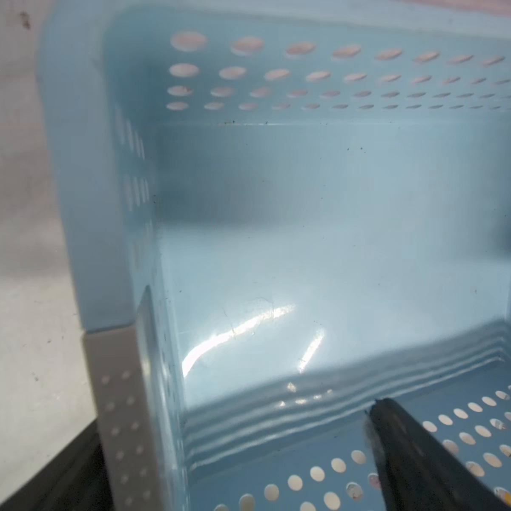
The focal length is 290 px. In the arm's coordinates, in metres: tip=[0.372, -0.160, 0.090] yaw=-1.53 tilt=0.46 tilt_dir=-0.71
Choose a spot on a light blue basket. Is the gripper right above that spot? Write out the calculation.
Light blue basket: pixel (346, 183)
Where the gripper would land: (218, 332)
Gap right in the picture ≈ 0.076 m
Gap up in the picture ≈ 0.077 m
Picture right, in the arm's axes = (cos(yaw), sin(yaw)) = (cos(-1.53), sin(-1.53)) = (0.041, -0.999)
Picture up, in the arm's axes = (-sin(yaw), cos(yaw)) = (0.999, 0.041)
Move = gap right * picture right + gap up * picture up = 0.076 * (0.041, -0.999) + 0.077 * (0.999, 0.041) = (0.080, -0.073) m
Goal = tip + move = (0.372, -0.160) + (0.080, -0.073) = (0.452, -0.233) m
Length of the move = sqrt(0.080^2 + (-0.073)^2) = 0.108 m
Lined up (within 0.02 m)? 0.108 >= 0.02, so no
